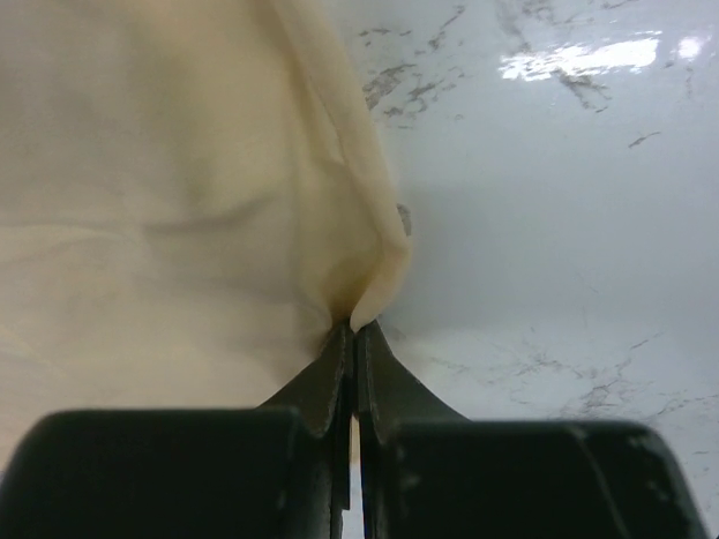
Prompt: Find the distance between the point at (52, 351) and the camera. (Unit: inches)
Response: 7.0 in

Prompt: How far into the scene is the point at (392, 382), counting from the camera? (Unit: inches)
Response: 3.6 in

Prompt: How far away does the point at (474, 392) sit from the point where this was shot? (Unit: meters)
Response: 0.169 m

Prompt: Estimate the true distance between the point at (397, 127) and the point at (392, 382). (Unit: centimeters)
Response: 6.2 cm

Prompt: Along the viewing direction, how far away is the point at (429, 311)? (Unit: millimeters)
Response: 147 mm

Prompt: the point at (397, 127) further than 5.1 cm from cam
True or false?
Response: True

